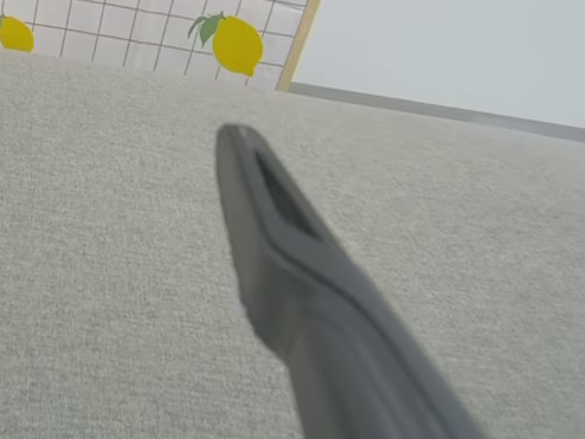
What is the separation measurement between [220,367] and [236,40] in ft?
2.65

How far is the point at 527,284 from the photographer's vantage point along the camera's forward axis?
420 mm

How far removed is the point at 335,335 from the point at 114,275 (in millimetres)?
233

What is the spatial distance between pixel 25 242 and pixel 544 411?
22.9 centimetres

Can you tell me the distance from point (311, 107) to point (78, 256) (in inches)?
10.88

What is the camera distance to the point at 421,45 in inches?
52.31

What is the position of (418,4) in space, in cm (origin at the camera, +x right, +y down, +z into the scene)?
(21.6, -37.6, 127.5)

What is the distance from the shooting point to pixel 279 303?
89mm

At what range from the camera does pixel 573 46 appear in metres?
1.43

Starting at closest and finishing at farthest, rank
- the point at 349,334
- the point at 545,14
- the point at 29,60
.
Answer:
the point at 349,334, the point at 29,60, the point at 545,14

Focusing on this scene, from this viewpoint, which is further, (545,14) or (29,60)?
(545,14)

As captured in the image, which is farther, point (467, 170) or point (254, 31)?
point (254, 31)

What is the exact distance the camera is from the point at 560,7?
136.3cm

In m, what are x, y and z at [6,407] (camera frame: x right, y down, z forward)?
(-0.098, 0.068, 0.234)

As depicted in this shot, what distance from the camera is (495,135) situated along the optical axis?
0.62 meters

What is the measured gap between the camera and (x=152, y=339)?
283 mm

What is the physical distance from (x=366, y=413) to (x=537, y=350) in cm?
31.9

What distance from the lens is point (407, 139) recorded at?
1.760 ft

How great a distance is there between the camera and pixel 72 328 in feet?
0.89

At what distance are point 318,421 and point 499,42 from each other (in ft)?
4.55

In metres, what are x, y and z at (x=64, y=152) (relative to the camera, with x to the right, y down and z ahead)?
(-0.120, -0.035, 0.358)

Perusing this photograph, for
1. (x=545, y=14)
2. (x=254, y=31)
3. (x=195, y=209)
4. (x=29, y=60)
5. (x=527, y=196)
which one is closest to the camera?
(x=195, y=209)

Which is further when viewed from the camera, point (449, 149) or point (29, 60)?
point (449, 149)
